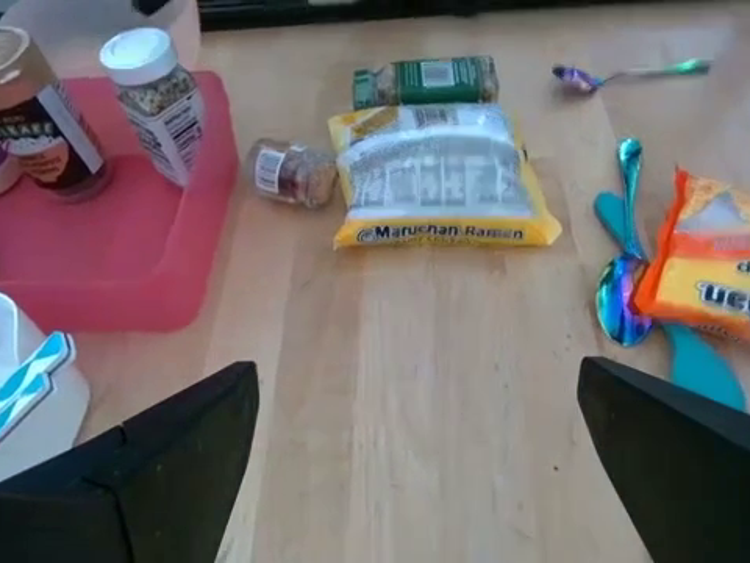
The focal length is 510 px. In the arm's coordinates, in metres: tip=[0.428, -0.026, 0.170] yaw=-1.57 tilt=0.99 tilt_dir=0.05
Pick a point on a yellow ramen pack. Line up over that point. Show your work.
Yellow ramen pack: at (438, 180)
Spot straight below the gripper: (415, 535)
Error right in the image: about 0.024 m
Error up in the image: about 0.195 m
Image right, in the arm's axes = (cos(yaw), sin(yaw)) = (cos(-1.57), sin(-1.57)) = (0.001, -1.000)
Image up, in the arm's axes = (-sin(yaw), cos(yaw)) = (1.000, 0.001)
Move = error right * image right + error up * image up = 0.024 * (0.001, -1.000) + 0.195 * (1.000, 0.001) = (0.195, -0.024) m
New position = tip + move = (0.428, -0.026) + (0.195, -0.024) = (0.623, -0.050) m
Length of the move = sqrt(0.195^2 + (-0.024)^2) = 0.196 m
Lined up to begin with (within 0.02 m)? 0.196 >= 0.02, so no
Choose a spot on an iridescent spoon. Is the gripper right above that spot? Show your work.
Iridescent spoon: at (577, 78)
Spot straight below the gripper: (415, 535)
Error right in the image: about 0.148 m
Error up in the image: about 0.328 m
Image right, in the arm's axes = (cos(yaw), sin(yaw)) = (cos(-1.57), sin(-1.57)) = (0.001, -1.000)
Image up, in the arm's axes = (-sin(yaw), cos(yaw)) = (1.000, 0.001)
Move = error right * image right + error up * image up = 0.148 * (0.001, -1.000) + 0.328 * (1.000, 0.001) = (0.328, -0.148) m
New position = tip + move = (0.428, -0.026) + (0.328, -0.148) = (0.756, -0.174) m
Length of the move = sqrt(0.328^2 + (-0.148)^2) = 0.360 m
Lined up (within 0.02 m)? 0.360 >= 0.02, so no
